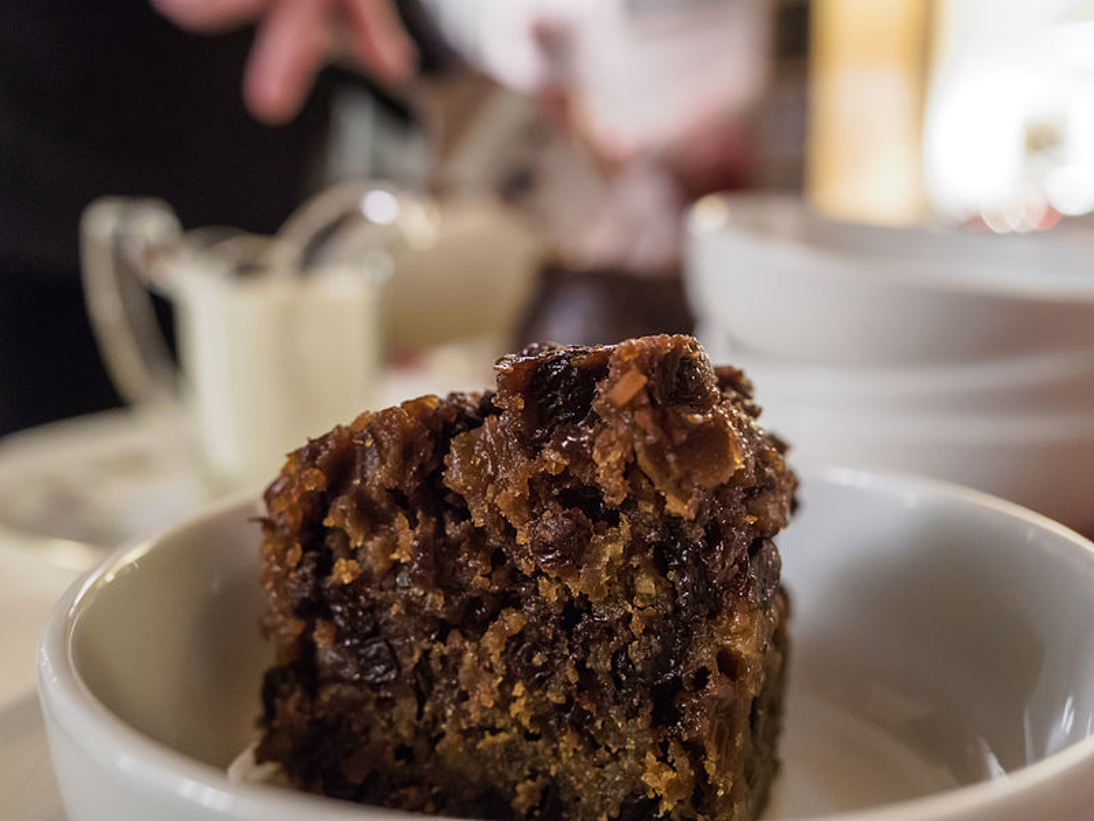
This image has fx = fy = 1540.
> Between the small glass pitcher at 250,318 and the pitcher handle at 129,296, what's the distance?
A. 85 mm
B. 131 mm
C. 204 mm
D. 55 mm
D
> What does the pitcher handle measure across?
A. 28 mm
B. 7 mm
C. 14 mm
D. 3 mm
A
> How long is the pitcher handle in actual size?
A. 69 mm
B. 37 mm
A
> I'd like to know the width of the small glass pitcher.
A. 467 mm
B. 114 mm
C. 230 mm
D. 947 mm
B
